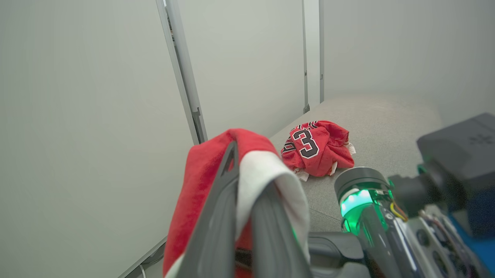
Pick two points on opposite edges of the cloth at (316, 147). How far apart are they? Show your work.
True size: about 14.2 cm
Opposite edges: (309, 122), (324, 175)
Size in pixels = sqrt((324 - 309)^2 + (175 - 122)^2) = 55 px
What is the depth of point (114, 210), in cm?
56.5
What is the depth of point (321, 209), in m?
0.398
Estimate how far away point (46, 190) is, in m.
0.435
